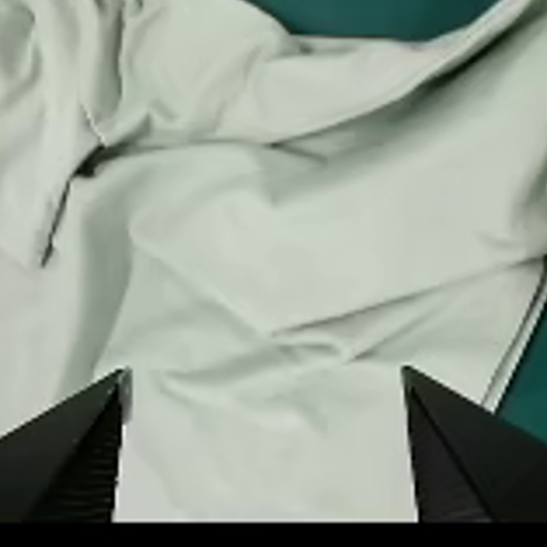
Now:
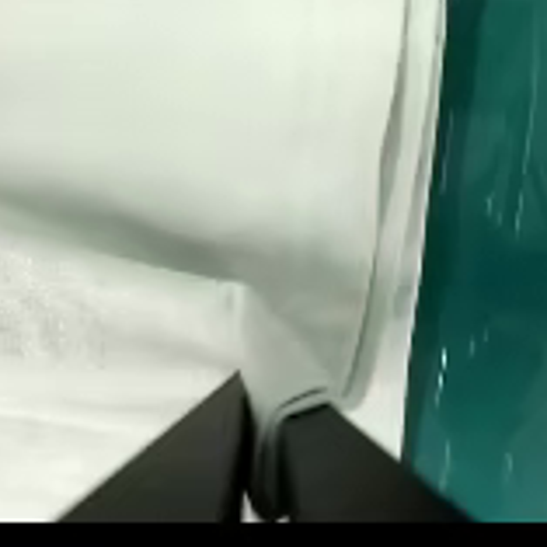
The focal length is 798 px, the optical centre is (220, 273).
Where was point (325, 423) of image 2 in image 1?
on the gripper
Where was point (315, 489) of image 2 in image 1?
on the gripper
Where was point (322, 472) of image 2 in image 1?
on the gripper
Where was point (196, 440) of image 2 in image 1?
on the gripper
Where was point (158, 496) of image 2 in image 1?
on the gripper
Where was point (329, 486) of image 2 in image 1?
on the gripper
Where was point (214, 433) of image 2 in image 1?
on the gripper
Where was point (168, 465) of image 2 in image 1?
on the gripper
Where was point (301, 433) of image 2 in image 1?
on the gripper
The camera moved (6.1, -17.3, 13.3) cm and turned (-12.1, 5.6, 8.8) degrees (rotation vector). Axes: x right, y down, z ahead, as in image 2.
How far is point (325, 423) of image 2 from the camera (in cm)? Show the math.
In image 1: it moves with the camera, so can't triangulate
Estimated depth: about 13.9 cm
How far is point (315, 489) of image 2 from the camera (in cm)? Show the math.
In image 1: it moves with the camera, so can't triangulate
Estimated depth: about 11.6 cm
